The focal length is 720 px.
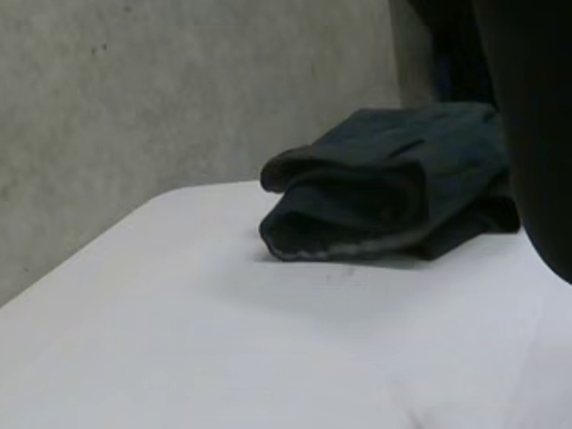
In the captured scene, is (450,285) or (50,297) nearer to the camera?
(450,285)

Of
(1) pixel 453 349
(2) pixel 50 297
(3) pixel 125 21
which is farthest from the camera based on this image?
(3) pixel 125 21

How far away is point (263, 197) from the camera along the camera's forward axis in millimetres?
830

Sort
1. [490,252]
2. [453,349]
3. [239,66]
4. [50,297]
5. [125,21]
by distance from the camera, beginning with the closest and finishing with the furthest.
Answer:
[453,349] → [490,252] → [50,297] → [125,21] → [239,66]

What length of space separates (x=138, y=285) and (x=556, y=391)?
40.7cm

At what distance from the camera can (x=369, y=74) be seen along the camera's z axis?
157.5 cm

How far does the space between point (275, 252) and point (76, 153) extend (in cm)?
34.6

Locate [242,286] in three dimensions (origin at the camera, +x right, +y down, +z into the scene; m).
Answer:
(-0.038, 0.061, 0.619)

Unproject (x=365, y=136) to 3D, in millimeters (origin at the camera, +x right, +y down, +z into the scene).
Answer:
(65, -65, 609)

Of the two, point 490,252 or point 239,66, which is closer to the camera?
point 490,252

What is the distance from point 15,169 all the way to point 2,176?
20mm

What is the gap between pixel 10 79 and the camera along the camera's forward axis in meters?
0.78

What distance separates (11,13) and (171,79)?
28.1 centimetres

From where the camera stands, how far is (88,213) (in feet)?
2.85

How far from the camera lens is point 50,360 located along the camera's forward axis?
59.7 cm

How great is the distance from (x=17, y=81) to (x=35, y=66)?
0.114 feet

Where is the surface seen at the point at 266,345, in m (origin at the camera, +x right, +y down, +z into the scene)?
(-0.015, 0.093, 0.522)

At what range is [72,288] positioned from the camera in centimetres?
73.5

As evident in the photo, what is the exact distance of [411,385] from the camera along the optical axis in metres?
0.44

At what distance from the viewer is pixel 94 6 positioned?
889 mm

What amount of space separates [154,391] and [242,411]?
0.268ft

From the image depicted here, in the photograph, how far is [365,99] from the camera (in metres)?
1.55

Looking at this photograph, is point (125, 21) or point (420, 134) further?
point (125, 21)
